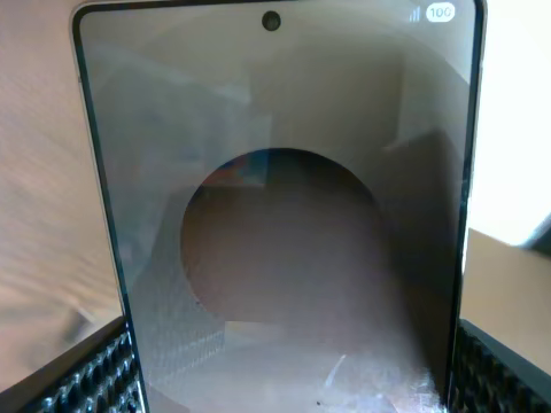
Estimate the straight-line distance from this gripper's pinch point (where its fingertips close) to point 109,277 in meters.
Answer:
0.295

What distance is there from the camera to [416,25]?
6.6 centimetres

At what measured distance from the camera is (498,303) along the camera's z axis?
3.007 feet

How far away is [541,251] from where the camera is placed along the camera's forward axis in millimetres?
948

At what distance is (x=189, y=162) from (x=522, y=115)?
0.674m

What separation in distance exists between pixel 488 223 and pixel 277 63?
3.534ft

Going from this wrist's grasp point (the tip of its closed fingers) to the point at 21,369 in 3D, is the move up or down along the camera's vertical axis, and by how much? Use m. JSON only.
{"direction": "down", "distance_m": 0.098}

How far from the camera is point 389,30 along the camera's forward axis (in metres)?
0.067

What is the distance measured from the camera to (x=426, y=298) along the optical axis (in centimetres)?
8.1

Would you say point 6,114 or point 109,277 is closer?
point 6,114

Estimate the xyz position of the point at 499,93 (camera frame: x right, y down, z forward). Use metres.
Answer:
(0.359, -0.181, 0.570)

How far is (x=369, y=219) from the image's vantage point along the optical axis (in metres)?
0.078

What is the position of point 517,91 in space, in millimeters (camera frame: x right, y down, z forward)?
(373, -179, 547)

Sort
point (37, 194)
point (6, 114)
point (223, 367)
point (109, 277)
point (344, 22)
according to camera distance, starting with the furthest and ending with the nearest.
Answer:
point (109, 277), point (37, 194), point (6, 114), point (223, 367), point (344, 22)

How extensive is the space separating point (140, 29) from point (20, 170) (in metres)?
0.220

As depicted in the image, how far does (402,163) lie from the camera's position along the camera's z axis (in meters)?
0.074

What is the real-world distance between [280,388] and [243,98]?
0.226 ft

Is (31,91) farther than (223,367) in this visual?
Yes

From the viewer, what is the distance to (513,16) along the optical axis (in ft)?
1.479

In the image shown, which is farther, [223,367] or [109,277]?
[109,277]

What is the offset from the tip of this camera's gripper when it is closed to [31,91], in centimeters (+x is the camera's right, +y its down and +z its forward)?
(-15.0, -10.2, 13.5)

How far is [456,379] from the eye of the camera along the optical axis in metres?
0.083

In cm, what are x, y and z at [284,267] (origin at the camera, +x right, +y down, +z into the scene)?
(0.2, 1.4, 8.3)

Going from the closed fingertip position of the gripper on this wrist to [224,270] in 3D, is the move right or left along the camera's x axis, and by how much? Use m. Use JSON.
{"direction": "left", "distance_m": 0.017}

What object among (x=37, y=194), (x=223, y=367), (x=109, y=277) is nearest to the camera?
(x=223, y=367)

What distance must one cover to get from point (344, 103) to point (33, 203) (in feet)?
0.850

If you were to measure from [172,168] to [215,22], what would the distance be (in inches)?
1.15
